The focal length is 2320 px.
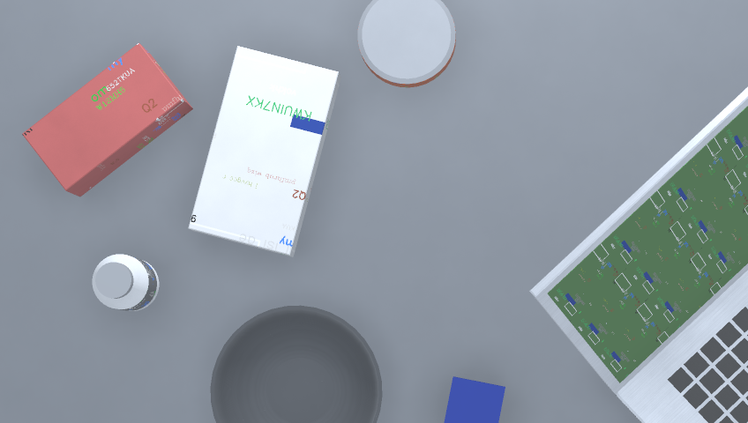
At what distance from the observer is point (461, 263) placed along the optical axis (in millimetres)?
2025

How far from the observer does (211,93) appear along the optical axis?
204.4cm

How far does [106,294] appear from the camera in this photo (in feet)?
6.313

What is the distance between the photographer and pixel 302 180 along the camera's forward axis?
1.995m

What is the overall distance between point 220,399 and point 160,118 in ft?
0.806

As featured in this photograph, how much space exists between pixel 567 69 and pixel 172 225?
14.66 inches

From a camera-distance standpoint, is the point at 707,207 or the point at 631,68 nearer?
the point at 707,207

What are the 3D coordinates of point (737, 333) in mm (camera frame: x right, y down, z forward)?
(313, 105, 1998)

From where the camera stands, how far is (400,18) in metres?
2.006

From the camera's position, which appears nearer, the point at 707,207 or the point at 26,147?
the point at 707,207

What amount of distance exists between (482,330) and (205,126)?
0.302 m

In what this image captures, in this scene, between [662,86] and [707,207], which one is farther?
[662,86]

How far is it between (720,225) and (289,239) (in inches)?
14.40

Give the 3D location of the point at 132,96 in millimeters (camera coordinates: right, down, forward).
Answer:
(-205, -98, 1970)

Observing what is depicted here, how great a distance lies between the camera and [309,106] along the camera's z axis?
1.999m

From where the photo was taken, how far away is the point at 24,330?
6.682 ft

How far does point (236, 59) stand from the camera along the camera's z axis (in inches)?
78.91
